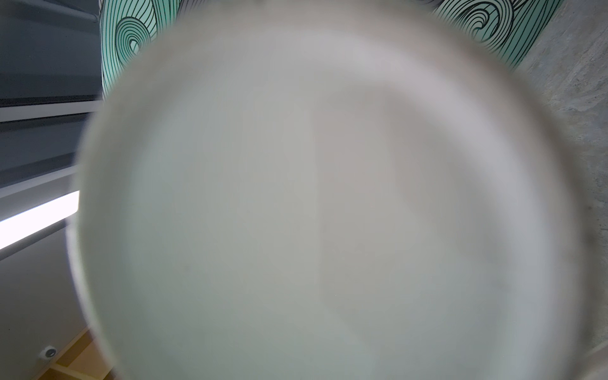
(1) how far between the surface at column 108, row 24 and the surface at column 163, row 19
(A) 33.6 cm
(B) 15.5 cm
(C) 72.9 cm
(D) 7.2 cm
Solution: B
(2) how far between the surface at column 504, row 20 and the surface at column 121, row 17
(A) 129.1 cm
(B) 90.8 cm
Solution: B
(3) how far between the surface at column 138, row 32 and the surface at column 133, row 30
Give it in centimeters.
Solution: 1.4 cm
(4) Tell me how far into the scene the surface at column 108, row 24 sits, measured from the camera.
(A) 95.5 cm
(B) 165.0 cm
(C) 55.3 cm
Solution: C
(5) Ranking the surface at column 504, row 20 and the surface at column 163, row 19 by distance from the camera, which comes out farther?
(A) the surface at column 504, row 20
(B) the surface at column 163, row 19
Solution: B
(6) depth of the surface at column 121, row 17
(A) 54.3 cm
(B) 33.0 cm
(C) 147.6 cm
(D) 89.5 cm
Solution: A
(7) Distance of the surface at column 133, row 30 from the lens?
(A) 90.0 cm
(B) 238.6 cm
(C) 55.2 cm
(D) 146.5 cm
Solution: C
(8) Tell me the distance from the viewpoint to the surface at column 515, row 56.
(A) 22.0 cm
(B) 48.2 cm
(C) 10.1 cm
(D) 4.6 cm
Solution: B
